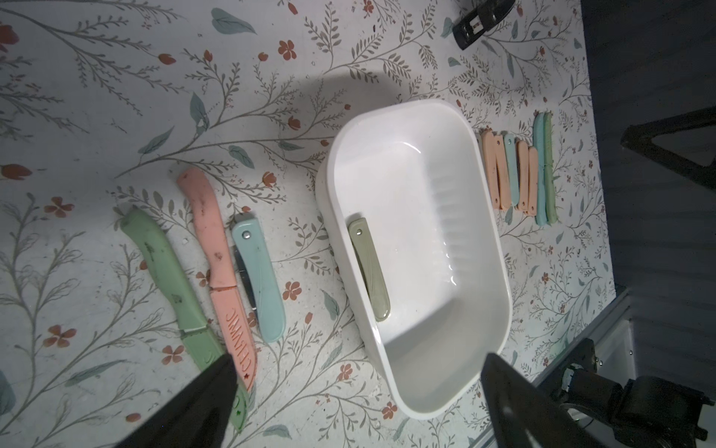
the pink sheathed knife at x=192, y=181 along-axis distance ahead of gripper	11.1 centimeters
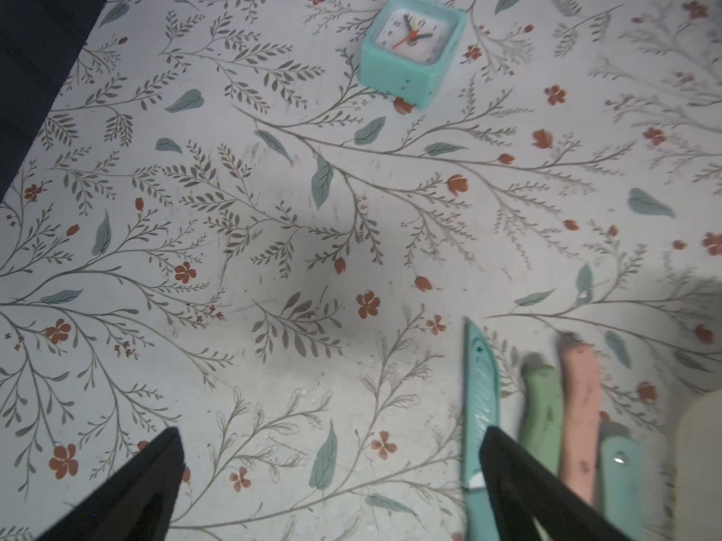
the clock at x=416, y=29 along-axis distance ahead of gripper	21.0 centimeters
